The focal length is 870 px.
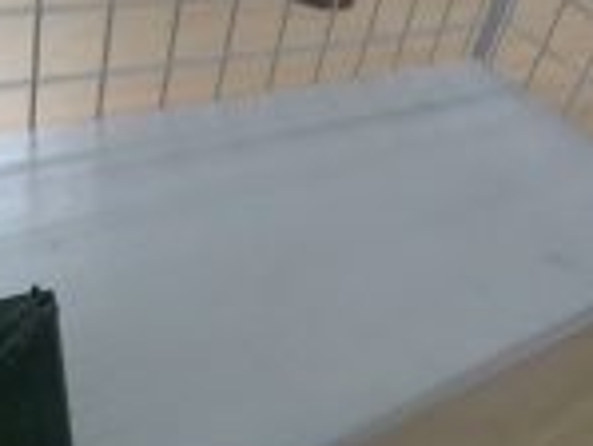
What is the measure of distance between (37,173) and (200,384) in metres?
0.097

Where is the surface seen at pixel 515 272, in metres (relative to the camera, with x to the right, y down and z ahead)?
(0.079, 0.018, 0.307)

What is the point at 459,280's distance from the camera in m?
0.296

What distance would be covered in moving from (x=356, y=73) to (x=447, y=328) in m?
0.190

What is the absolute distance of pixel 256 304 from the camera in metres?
0.262

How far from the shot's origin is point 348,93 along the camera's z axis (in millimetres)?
380

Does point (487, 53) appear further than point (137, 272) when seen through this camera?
Yes

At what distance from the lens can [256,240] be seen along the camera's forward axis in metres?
0.286

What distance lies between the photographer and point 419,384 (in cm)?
25.3

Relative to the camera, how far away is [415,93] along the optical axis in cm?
39.8

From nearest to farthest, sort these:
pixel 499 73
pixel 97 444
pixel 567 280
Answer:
pixel 97 444
pixel 567 280
pixel 499 73

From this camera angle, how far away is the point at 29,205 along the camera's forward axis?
0.272 metres

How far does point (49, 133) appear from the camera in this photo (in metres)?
0.304

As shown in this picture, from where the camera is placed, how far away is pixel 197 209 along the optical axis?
29.0cm

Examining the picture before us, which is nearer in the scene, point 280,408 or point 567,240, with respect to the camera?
point 280,408

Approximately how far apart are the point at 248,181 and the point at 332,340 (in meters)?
0.078

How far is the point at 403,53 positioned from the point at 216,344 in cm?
26.1

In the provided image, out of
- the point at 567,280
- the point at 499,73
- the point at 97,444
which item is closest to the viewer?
the point at 97,444

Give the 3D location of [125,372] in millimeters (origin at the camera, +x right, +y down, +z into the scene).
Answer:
(-45, 40, 230)

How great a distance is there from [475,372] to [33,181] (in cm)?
15.3

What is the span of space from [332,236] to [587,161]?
0.508 ft

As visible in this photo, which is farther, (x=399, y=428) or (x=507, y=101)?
(x=507, y=101)

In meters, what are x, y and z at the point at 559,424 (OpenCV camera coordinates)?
(0.086, 0.066, 0.275)
